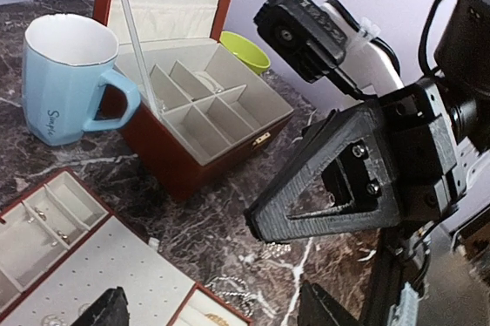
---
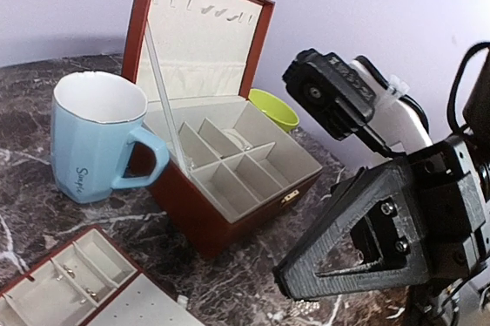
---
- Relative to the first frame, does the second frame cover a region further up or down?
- up
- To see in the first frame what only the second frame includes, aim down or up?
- up
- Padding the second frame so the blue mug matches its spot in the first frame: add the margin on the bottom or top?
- bottom
